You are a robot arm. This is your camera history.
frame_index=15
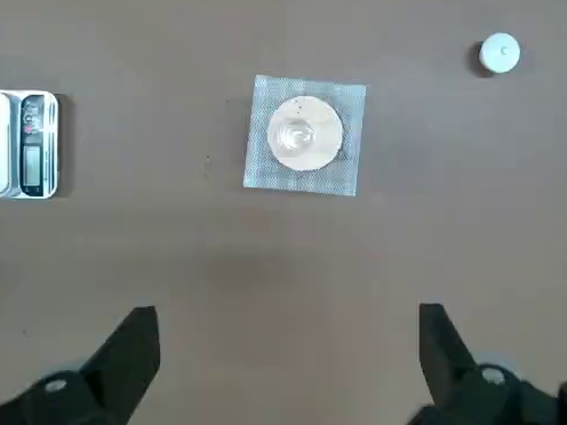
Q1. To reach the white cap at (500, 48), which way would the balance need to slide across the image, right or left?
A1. right

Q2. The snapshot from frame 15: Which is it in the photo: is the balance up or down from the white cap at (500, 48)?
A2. down

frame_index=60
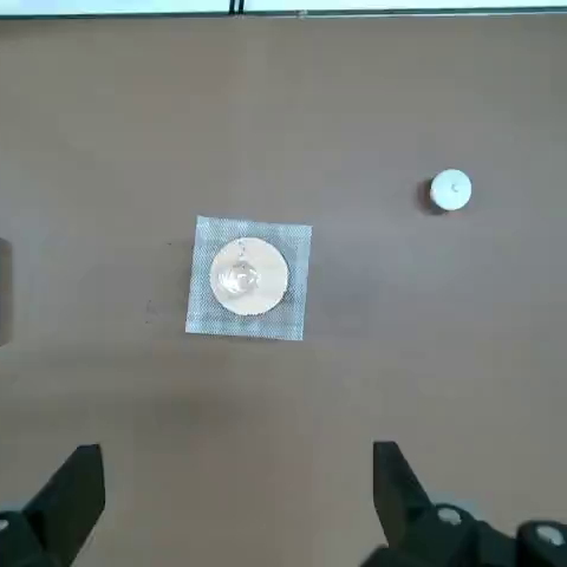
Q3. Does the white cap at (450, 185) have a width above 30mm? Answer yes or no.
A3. yes

